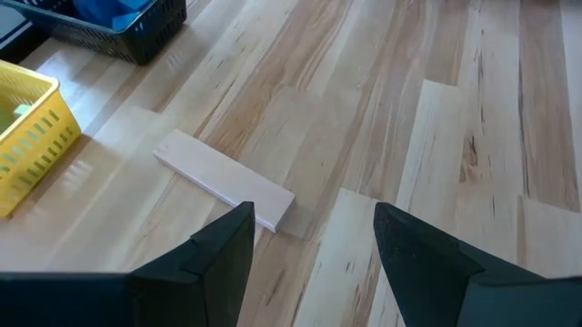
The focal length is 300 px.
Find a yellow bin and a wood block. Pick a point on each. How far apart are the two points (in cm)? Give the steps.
Yellow bin: at (39, 136), depth ≈ 22.4 cm
Wood block: at (237, 185), depth ≈ 22.5 cm
Difference in the image plane ≈ 15.7 cm
Depth difference = 22.5 - 22.4 = 0.1 cm
Straight-line distance = √(difference in the image plane² + depth difference²) = √(15.7² + 0.1²) = 15.7 cm
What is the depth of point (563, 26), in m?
0.327
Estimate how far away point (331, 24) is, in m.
0.339
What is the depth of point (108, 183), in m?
0.242
